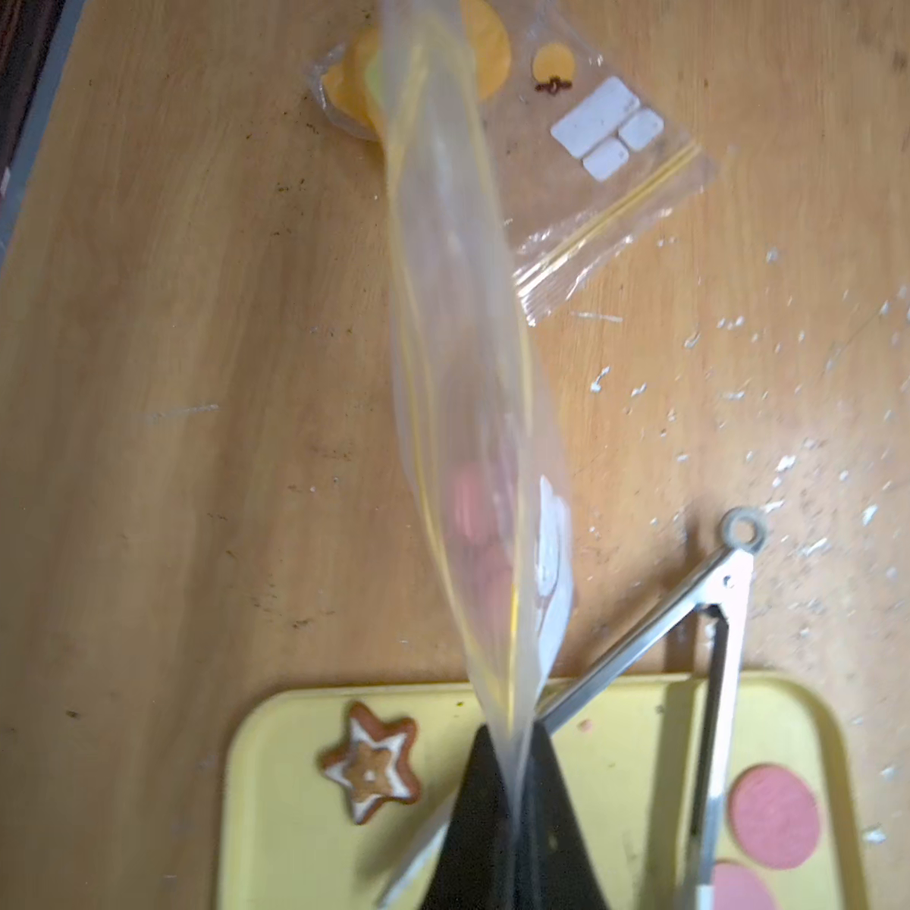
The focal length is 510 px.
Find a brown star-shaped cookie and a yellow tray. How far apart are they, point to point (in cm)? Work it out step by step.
Brown star-shaped cookie: at (367, 766), depth ≈ 25.7 cm
Yellow tray: at (296, 858), depth ≈ 25.4 cm
Gap in the image plane ≈ 5.4 cm
Depth gap = 25.7 - 25.4 = 0.3 cm
Straight-line distance = √(gap in the image plane² + depth gap²) = √(5.4² + 0.3²) = 5.4 cm
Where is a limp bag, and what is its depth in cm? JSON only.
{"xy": [594, 162], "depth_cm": 32.7}
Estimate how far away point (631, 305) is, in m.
0.31
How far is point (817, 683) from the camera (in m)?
0.26
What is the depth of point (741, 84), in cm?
33.6
